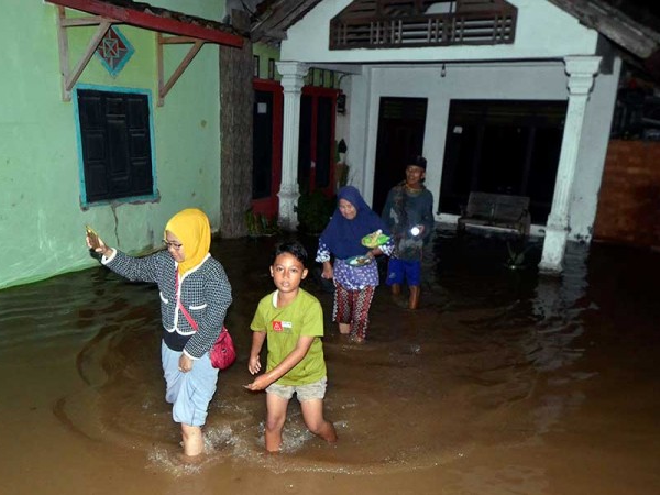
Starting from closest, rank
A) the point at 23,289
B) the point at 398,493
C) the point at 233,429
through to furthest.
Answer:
the point at 398,493, the point at 233,429, the point at 23,289

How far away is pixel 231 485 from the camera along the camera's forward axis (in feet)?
11.1

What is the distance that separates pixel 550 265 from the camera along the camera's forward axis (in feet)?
27.8

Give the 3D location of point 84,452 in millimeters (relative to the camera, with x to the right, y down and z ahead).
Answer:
(-1668, 1391, 3630)

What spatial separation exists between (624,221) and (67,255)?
32.1 ft

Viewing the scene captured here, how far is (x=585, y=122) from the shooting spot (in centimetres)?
1016

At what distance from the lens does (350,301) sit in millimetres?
5494

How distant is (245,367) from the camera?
16.4 feet

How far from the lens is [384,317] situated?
6328 millimetres

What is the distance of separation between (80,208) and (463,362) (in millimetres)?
5308

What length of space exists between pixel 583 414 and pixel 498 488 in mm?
1379

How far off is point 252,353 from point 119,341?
2433mm

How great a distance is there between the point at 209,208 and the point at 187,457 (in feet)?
21.0

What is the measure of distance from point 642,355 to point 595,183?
18.6 ft

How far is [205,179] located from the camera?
9354 mm

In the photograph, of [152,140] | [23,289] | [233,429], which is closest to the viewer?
[233,429]

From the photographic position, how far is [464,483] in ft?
11.5

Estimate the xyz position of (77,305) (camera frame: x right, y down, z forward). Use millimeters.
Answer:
(-2926, 669, 6200)

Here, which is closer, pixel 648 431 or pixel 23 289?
pixel 648 431

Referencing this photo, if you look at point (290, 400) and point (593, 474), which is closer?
point (593, 474)

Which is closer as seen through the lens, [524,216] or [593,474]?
[593,474]

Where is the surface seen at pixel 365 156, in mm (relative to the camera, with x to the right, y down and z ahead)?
(833, -2121, 12552)

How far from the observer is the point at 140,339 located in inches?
214
